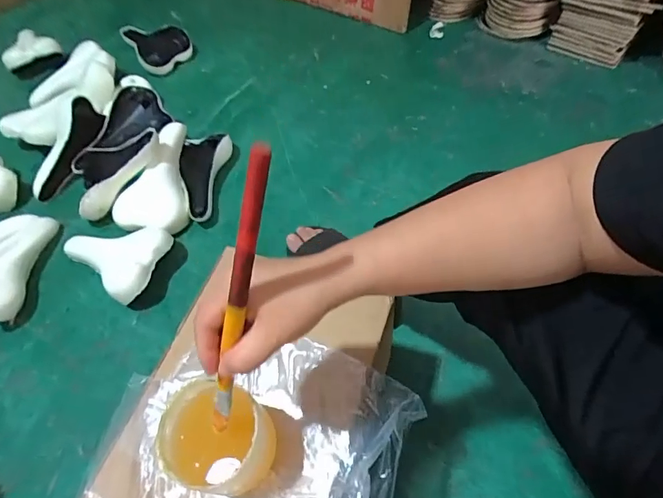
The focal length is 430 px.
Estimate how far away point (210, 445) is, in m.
0.38
